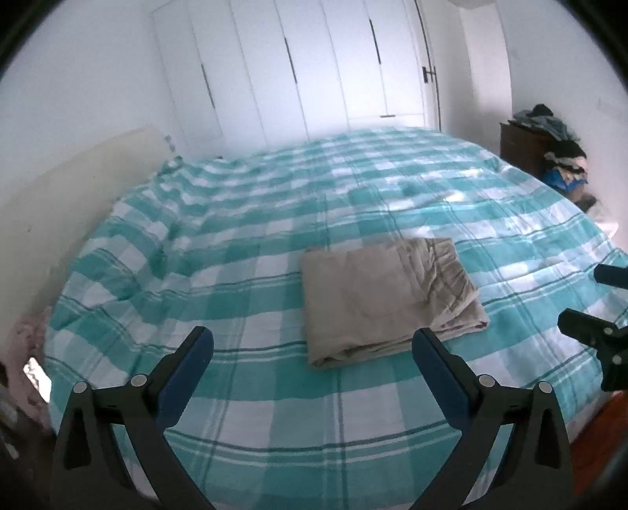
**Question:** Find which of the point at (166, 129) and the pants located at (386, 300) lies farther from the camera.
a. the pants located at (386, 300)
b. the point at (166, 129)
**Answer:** b

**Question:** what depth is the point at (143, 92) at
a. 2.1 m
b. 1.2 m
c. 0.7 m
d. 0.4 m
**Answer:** b

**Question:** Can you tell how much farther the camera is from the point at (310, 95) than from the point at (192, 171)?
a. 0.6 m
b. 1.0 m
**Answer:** a

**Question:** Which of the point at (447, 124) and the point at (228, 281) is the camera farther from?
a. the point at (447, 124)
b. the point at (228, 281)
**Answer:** a

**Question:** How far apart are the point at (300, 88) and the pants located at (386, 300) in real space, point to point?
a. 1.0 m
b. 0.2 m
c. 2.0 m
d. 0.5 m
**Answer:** c

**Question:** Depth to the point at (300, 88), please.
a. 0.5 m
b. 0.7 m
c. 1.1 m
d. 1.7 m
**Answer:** d

